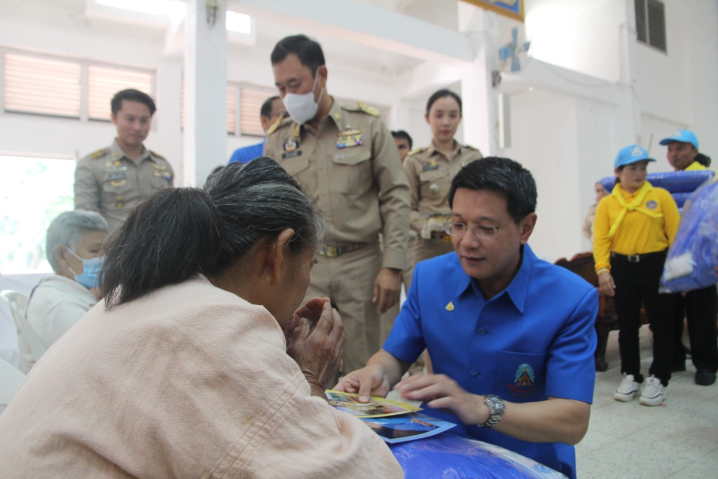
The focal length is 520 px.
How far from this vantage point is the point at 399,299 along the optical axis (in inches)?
99.6

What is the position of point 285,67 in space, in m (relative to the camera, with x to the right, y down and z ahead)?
(-0.35, -0.81, 2.43)

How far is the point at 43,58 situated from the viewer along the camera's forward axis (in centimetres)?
644

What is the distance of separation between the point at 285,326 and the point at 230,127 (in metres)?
7.24

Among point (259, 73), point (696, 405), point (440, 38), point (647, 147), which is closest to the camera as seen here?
point (696, 405)

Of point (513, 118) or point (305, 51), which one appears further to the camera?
point (513, 118)

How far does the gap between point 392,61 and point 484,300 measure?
8278 millimetres

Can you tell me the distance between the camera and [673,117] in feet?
31.8

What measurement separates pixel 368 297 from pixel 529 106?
26.4 ft

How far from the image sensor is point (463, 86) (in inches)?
278

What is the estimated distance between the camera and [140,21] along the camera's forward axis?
6.54 m

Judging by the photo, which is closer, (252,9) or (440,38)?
(252,9)

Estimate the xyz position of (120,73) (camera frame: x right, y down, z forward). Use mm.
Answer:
(-3221, -2235, 6957)

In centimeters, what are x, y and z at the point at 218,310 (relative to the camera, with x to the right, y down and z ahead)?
(-19, 10, 69)

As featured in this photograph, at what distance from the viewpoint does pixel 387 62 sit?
9016 mm

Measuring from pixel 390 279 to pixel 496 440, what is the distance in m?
1.12

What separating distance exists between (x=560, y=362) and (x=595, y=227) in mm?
2515

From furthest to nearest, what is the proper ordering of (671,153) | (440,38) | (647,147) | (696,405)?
(647,147)
(440,38)
(671,153)
(696,405)

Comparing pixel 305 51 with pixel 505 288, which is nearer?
pixel 505 288

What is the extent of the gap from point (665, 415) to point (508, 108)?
4708 millimetres

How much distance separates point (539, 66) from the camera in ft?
25.0

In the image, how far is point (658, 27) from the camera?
374 inches

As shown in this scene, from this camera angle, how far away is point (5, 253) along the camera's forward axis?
608 centimetres
